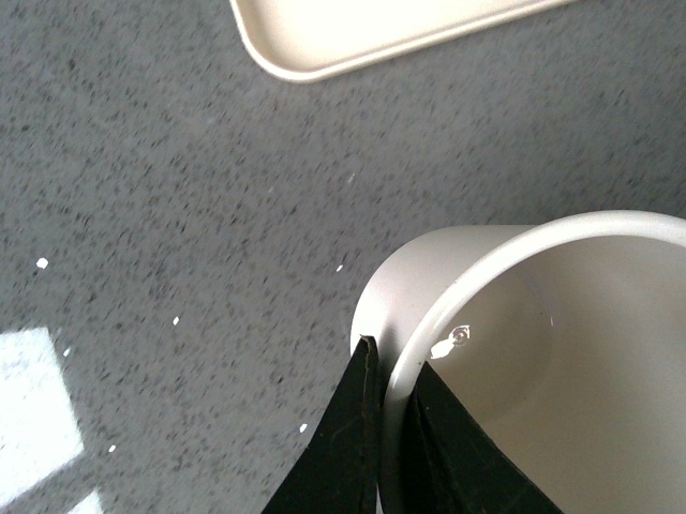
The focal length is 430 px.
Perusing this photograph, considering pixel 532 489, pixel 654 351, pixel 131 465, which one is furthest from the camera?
pixel 131 465

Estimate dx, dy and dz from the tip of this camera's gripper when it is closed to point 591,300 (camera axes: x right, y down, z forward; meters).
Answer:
(0.075, -0.009, 0.041)

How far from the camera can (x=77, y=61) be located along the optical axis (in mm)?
236

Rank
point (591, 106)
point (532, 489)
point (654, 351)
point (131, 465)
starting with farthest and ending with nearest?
point (591, 106), point (131, 465), point (654, 351), point (532, 489)

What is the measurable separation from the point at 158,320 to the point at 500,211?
0.19 meters

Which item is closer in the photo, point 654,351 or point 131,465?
point 654,351

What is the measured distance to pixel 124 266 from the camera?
0.23 metres

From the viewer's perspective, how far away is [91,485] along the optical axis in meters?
0.22

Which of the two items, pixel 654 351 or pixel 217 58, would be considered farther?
pixel 217 58

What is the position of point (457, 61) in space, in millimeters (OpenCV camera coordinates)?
(65, -114, 240)

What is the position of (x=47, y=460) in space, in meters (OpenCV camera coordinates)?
(-0.152, 0.102, 0.219)

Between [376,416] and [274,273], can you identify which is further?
[274,273]

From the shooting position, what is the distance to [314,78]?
0.756ft

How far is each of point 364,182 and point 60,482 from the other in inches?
8.77

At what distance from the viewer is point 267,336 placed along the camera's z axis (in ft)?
0.74

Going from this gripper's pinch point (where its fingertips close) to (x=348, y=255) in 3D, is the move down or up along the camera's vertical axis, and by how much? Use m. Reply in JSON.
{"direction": "up", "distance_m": 0.026}

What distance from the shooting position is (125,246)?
22.7 cm

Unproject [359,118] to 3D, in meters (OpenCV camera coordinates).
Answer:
(0.010, -0.080, 0.236)

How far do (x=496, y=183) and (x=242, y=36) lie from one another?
0.16 metres

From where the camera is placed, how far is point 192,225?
0.751 feet

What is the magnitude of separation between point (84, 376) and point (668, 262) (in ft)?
0.82

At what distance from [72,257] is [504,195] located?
23.6cm

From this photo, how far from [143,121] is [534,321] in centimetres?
22.1

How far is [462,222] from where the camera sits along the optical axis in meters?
0.23

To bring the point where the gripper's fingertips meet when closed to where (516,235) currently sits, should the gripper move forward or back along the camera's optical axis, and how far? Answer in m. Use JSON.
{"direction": "back", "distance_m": 0.026}

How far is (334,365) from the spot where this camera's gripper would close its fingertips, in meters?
0.13

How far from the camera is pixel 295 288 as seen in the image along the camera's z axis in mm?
228
